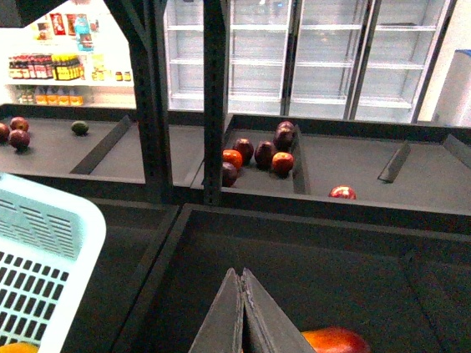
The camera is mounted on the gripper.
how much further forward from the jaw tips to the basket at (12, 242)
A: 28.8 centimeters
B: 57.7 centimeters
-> A: 28.8 centimeters
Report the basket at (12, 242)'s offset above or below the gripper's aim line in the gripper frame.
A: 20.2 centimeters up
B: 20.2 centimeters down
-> B: 20.2 centimeters down
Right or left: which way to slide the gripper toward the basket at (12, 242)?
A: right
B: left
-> B: left
